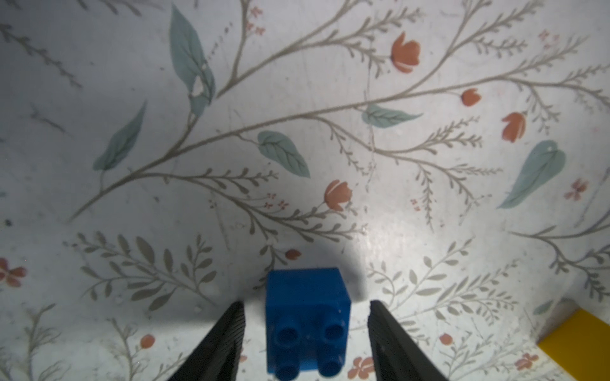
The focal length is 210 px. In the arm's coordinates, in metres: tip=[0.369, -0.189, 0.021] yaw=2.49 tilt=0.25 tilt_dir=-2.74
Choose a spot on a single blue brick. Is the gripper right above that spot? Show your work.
Single blue brick: at (307, 316)
Spot straight below the gripper: (304, 311)
Gap right in the picture ≈ -0.001 m
Gap up in the picture ≈ 0.009 m, after correcting for the viewing angle (in raw pixels, the point is below the landing spot)
Picture right, in the arm's axes = (cos(yaw), sin(yaw)) = (cos(2.49), sin(2.49)) = (-0.795, 0.606)
Picture up, in the arm's axes = (-sin(yaw), cos(yaw)) = (-0.606, -0.795)
Move = gap right × picture right + gap up × picture up = -0.001 × (-0.795, 0.606) + 0.009 × (-0.606, -0.795) = (-0.005, -0.008) m
Goal = tip + move = (0.369, -0.189) + (-0.005, -0.008) = (0.364, -0.197) m
Length of the move = √((-0.005)² + (-0.008)²) = 0.009 m
Lined up (within 0.02 m)? 0.009 < 0.02, so yes
